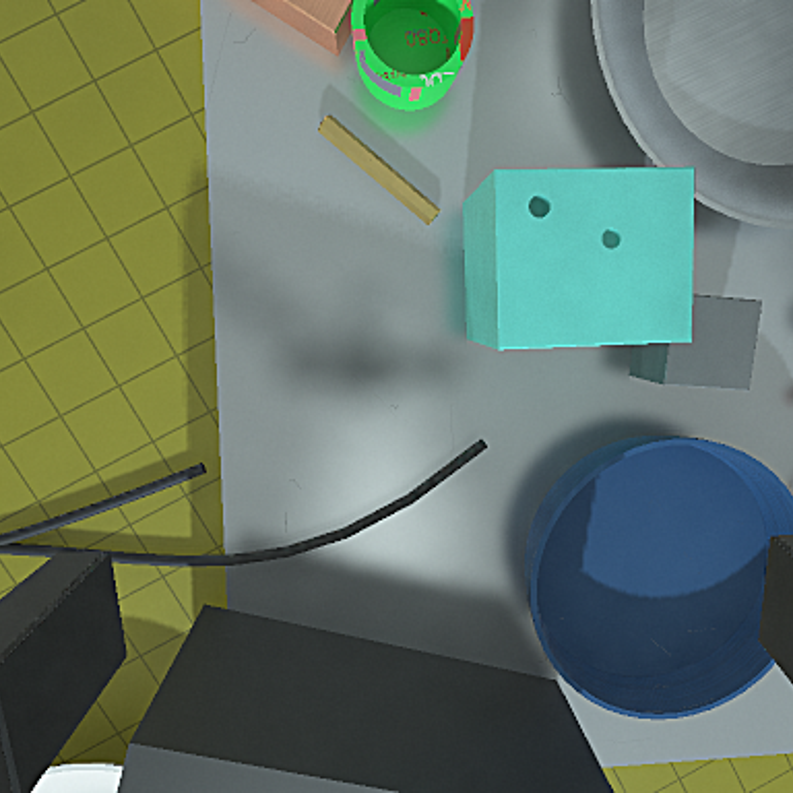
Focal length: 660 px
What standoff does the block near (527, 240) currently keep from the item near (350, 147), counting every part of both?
11 millimetres.

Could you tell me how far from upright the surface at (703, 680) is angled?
9 degrees.

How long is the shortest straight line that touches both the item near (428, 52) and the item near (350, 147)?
19 millimetres.

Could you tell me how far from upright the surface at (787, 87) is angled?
90 degrees.

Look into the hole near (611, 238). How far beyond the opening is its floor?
5 millimetres.

